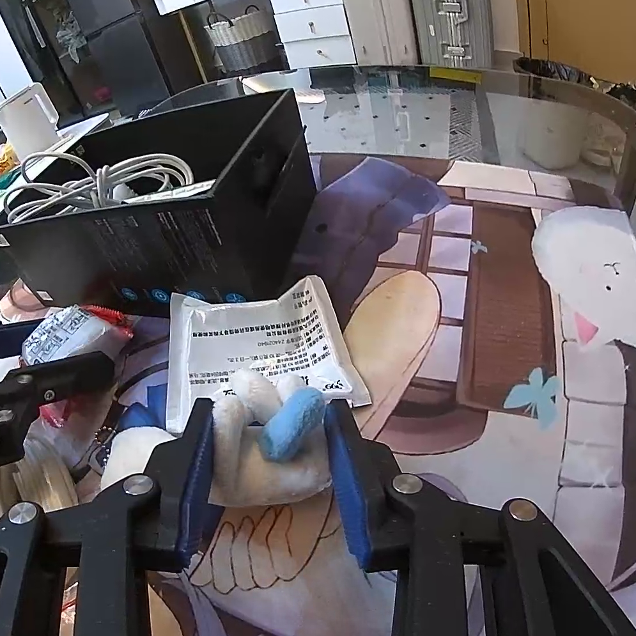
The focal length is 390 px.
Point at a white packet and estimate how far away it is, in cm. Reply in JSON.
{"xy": [289, 335], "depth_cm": 16.8}
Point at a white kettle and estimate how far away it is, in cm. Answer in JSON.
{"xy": [26, 116], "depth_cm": 86.6}
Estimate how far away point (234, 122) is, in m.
0.225
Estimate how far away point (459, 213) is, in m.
0.206
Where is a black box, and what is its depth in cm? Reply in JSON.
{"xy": [225, 243], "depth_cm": 15.0}
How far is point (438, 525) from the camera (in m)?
0.062
